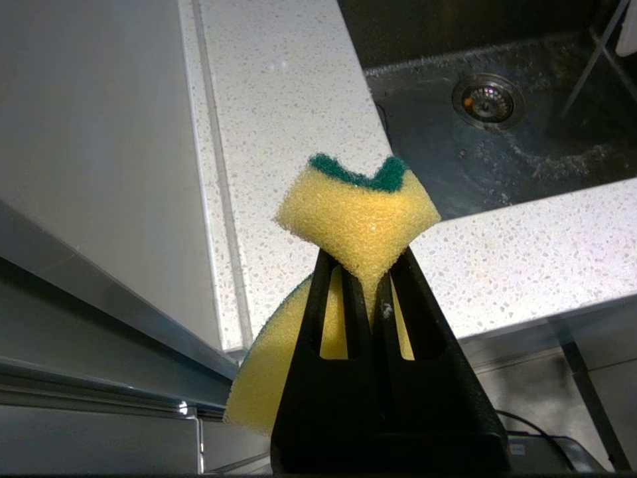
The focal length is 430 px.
distance from the countertop near 566,239 to the surface at 450,192? Answer in inches. Roughly is fine. Spell it out. Eleven inches.
Would you say the countertop near 566,239 or the surface at 496,166 is farther from the camera? The surface at 496,166.
Let me know the depth of the surface at 119,366. Answer in inches. Roughly is fine. Spell it out. Eight inches.
camera to the surface at 26,420 distance pls
Answer in inches. Roughly is fine. Spell it out. Six inches.
Depth reading at the surface at 527,194? Answer in inches. Roughly is fine. Spell it out. Twenty-four inches.
Tell me by how much the surface at 630,409 is farther from the camera than the surface at 450,192. Answer in inches. Roughly is fine. Spell it out. Eleven inches.
Is the surface at 539,362 in excess of 90 inches from the lens? Reply YES or NO. NO.
